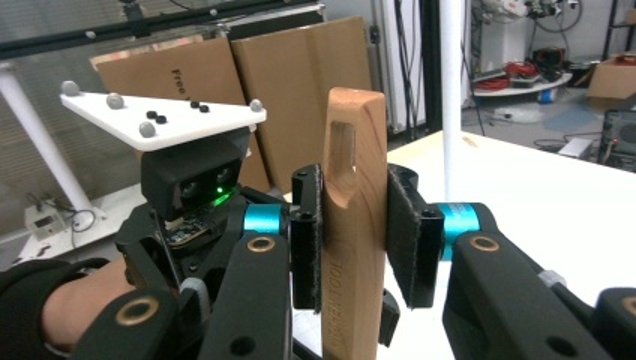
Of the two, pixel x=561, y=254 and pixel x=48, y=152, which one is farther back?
pixel x=48, y=152
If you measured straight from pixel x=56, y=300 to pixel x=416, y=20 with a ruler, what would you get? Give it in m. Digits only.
1.42
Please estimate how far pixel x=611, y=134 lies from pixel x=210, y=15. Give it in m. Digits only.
1.66
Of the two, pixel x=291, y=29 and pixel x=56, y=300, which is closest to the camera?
pixel x=56, y=300
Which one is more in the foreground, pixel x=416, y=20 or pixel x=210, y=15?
pixel x=210, y=15
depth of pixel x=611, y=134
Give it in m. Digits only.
1.38
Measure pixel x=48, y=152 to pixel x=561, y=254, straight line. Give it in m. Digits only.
1.95
